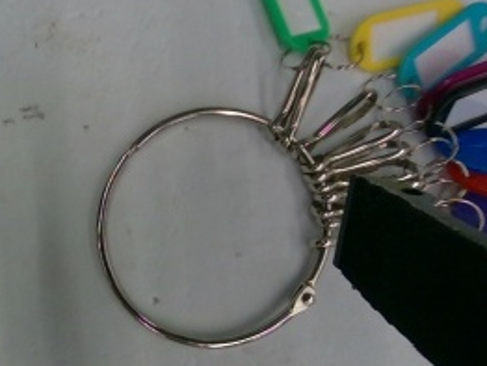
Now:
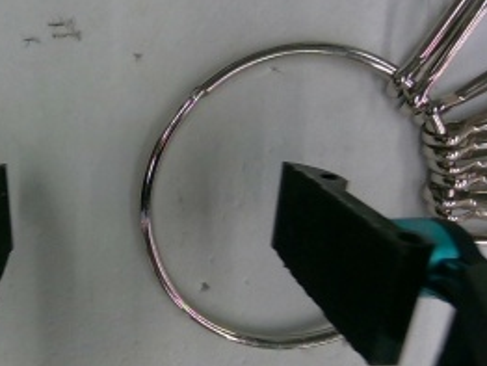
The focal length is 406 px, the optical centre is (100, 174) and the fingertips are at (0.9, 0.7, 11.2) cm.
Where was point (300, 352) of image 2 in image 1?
[242, 351]
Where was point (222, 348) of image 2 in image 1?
[176, 353]
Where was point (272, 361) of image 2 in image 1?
[220, 362]
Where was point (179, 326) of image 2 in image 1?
[139, 337]
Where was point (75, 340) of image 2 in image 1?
[53, 358]
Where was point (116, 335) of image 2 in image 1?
[87, 350]
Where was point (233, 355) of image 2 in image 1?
[187, 359]
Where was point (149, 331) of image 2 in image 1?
[115, 344]
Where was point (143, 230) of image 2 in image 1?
[100, 256]
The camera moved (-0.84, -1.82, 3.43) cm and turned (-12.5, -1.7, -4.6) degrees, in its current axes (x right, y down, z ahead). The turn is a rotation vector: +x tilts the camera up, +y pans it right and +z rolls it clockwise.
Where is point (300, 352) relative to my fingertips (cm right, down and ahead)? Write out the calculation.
Match in image 1: (242, 351)
Lens distortion: small
With the camera's turn undone = (242, 351) rotated by (12.5, 1.7, 4.6) degrees = (235, 265)
Parallax in y = 265 - 352 = -87 px
Pixels from centre = 265 - 174 = 91 px
Depth = (focal length * move down - pixels from centre * move ahead) / parallax = (406 * (-1.82) - 91 * 3.43) / (-87) = (-738.92 - 312.13) / (-87) = -1051.05 / (-87) = 12.1 cm
Right of the camera = (x - centre x) * depth / focal length = (300 - 100) * 12.1 / 406 = 6.0 cm
Down from the camera = (y - centre y) * depth / focal length = (352 - 174) * 12.1 / 406 = 5.3 cm
Offset = (right, down, depth) - fingertips = (6.0, 5.3, 12.1) - (0.9, 0.7, 11.2) = (5.1, 4.6, 0.9) cm
Would the fingertips close on that exact spot? no
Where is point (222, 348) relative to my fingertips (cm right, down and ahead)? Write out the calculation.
Match in image 1: (176, 353)
Lens distortion: small
With the camera's turn undone = (176, 353) rotated by (12.5, 1.7, 4.6) degrees = (173, 261)
Parallax in y = 261 - 348 = -87 px
Pixels from centre = 261 - 174 = 87 px
Depth = (focal length * move down - pixels from centre * move ahead) / parallax = (406 * (-1.82) - 87 * 3.43) / (-87) = (-738.92 - 298.41) / (-87) = -1037.33 / (-87) = 11.9 cm
Right of the camera = (x - centre x) * depth / focal length = (222 - 100) * 11.9 / 406 = 3.6 cm
Down from the camera = (y - centre y) * depth / focal length = (348 - 174) * 11.9 / 406 = 5.1 cm
Offset = (right, down, depth) - fingertips = (3.6, 5.1, 11.9) - (0.9, 0.7, 11.2) = (2.7, 4.4, 0.7) cm
Would the fingertips close on that exact spot? no
